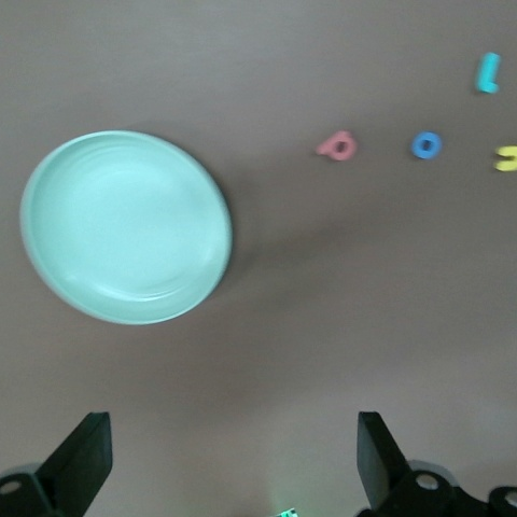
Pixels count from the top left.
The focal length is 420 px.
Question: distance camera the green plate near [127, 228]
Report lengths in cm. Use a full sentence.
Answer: Along the camera's viewing axis, the green plate near [127, 228] is 42.4 cm out.

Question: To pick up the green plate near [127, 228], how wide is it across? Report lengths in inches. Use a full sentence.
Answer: The green plate near [127, 228] measures 7.9 in across.

